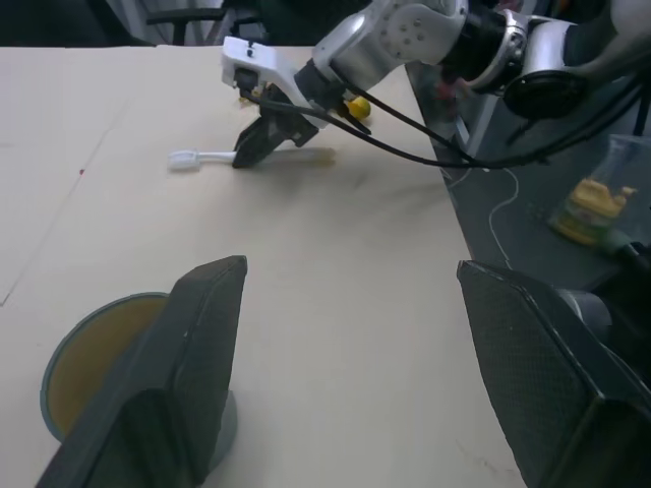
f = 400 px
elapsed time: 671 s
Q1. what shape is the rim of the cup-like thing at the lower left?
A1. round

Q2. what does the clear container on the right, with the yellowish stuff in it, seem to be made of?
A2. clear plastic

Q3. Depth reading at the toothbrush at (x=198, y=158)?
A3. Seen from the camera, the toothbrush at (x=198, y=158) lies at a depth of 18.5 inches.

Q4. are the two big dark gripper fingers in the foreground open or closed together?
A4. they're open, with a wide gap between them.

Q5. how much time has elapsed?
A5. 671 s

